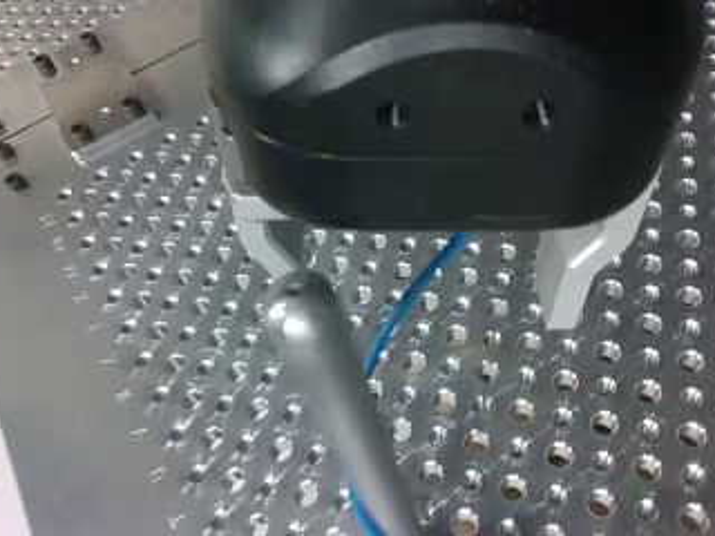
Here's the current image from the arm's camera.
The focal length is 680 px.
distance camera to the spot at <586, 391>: 9.6 inches.
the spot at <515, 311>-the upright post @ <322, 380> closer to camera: The upright post @ <322, 380>.
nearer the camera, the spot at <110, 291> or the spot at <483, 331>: The spot at <483, 331>.
